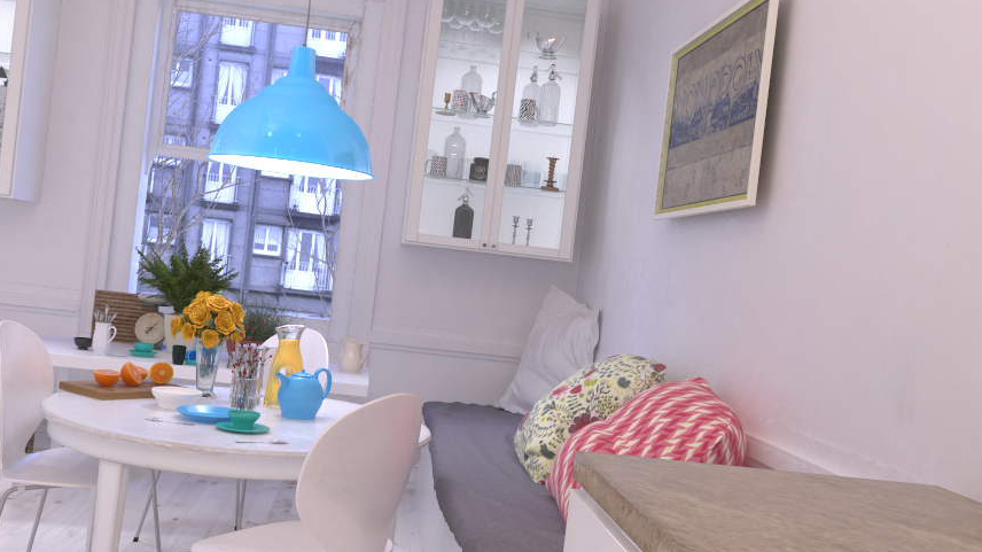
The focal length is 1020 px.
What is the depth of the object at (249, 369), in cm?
307.8
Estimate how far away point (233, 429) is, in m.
2.78
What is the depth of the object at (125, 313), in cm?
480.9
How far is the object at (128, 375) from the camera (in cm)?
324.3
